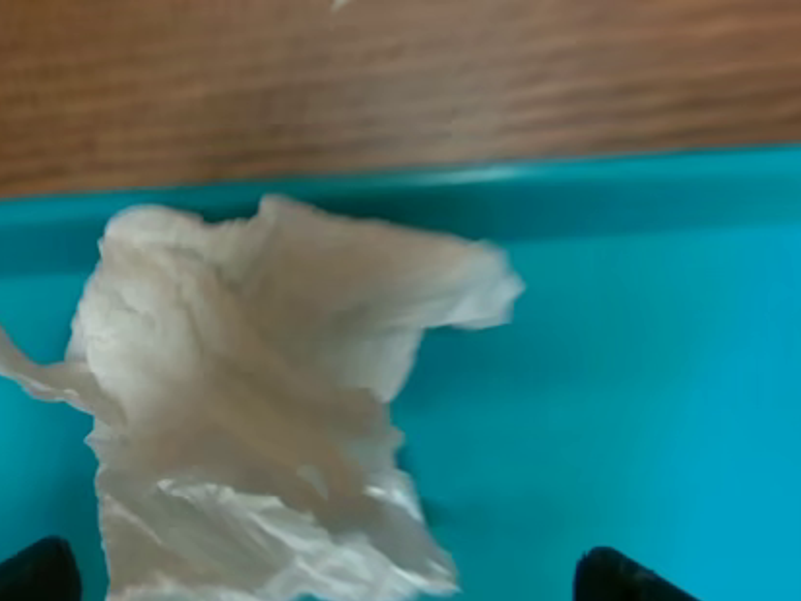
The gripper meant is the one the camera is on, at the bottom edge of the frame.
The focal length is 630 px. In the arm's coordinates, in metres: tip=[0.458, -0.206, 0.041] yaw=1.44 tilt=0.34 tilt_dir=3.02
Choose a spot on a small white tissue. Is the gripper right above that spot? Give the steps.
Small white tissue: pixel (253, 320)
Where the gripper would land: (322, 569)
Offset right in the picture ≈ -0.011 m
Offset up in the picture ≈ 0.038 m
Picture right, in the arm's axes = (cos(yaw), sin(yaw)) = (cos(1.44), sin(1.44)) = (0.130, 0.991)
Picture up, in the arm's axes = (-sin(yaw), cos(yaw)) = (-0.991, 0.130)
Move = offset right × picture right + offset up × picture up = -0.011 × (0.130, 0.991) + 0.038 × (-0.991, 0.130) = (-0.039, -0.006) m
New position = tip + move = (0.458, -0.206) + (-0.039, -0.006) = (0.419, -0.212) m
Length of the move = √((-0.039)² + (-0.006)²) = 0.039 m
Lined up (within 0.02 m)? 0.039 ≥ 0.02, so no
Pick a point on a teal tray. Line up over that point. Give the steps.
Teal tray: pixel (691, 419)
Where the gripper would land: (322, 569)
Offset right in the picture ≈ 0.076 m
Offset up in the picture ≈ 0.016 m
Picture right, in the arm's axes = (cos(yaw), sin(yaw)) = (cos(1.44), sin(1.44)) = (0.130, 0.991)
Picture up, in the arm's axes = (-sin(yaw), cos(yaw)) = (-0.991, 0.130)
Move = offset right × picture right + offset up × picture up = 0.076 × (0.130, 0.991) + 0.016 × (-0.991, 0.130) = (-0.006, 0.077) m
New position = tip + move = (0.458, -0.206) + (-0.006, 0.077) = (0.452, -0.129) m
Length of the move = √((-0.006)² + 0.077²) = 0.077 m
Lined up already (within 0.02 m)? 0.077 ≥ 0.02, so no
